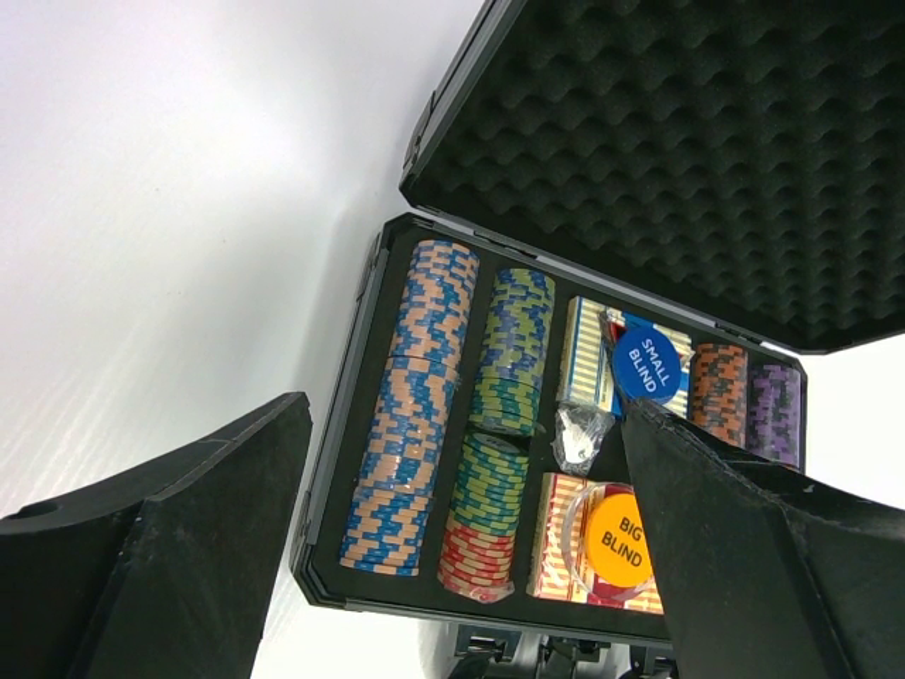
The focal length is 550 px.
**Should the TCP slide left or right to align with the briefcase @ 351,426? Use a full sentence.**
Compared with the jaws, the briefcase @ 351,426 is off to the left.

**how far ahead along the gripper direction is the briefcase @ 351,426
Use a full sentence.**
Looking down the gripper's axis, the fingertips are behind the briefcase @ 351,426 by 6.6cm.

